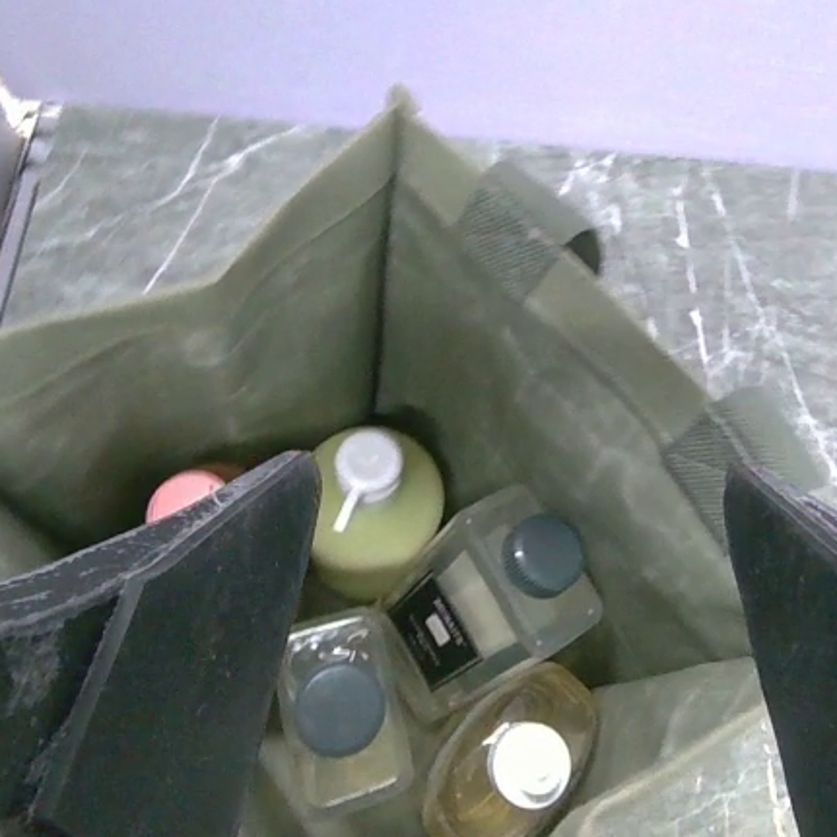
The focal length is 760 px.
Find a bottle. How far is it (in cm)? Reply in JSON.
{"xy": [500, 593], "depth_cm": 34.2}
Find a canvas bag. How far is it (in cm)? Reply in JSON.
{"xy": [418, 294], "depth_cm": 34.0}
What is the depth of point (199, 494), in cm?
28.7
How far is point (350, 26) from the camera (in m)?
0.540
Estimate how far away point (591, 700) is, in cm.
35.1
